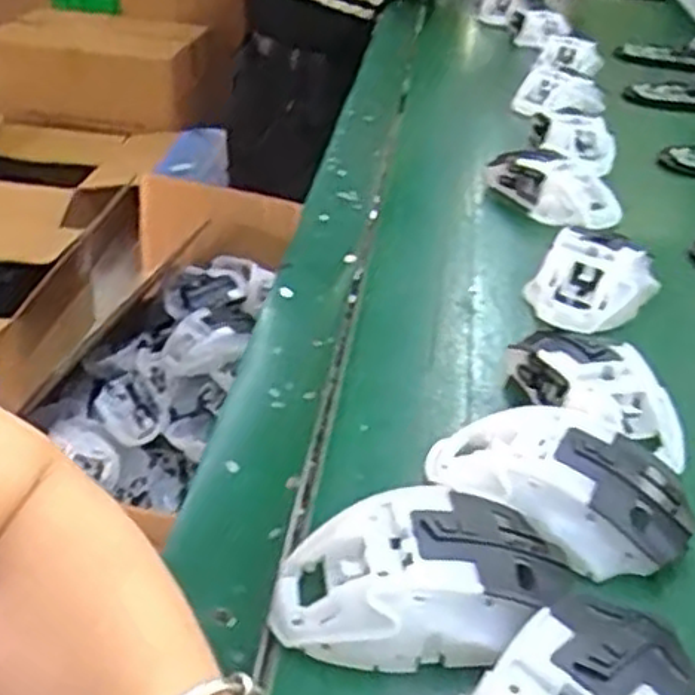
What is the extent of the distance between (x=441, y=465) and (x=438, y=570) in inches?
3.24

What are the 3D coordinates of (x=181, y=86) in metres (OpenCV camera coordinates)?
(-0.384, -0.605, 2.073)

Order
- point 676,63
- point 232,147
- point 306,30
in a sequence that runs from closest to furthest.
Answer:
point 676,63 → point 306,30 → point 232,147

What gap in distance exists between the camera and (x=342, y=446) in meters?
0.448

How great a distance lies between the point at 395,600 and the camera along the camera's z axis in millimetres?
328

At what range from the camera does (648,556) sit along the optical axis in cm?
37.2

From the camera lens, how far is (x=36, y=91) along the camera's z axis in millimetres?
2116

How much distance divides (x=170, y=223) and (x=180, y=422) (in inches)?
12.57

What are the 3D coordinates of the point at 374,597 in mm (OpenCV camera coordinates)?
(10, 92, 328)

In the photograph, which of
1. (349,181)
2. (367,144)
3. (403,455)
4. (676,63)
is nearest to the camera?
(403,455)

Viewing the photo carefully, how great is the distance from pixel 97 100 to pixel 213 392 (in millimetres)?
1381

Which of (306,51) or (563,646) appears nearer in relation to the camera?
(563,646)

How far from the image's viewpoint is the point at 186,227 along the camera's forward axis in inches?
45.05

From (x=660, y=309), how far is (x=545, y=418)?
19.6 centimetres

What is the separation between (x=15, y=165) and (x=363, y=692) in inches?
76.12

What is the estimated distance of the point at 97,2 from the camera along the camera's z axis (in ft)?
8.515

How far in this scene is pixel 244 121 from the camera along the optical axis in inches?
55.24

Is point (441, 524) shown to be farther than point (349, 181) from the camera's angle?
No

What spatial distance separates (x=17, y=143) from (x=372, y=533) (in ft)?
6.492

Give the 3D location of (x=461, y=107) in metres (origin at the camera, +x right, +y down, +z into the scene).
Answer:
(0.122, -0.257, 0.953)

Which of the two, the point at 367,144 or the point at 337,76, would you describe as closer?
the point at 367,144

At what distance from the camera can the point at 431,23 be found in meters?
1.248

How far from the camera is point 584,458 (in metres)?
0.386
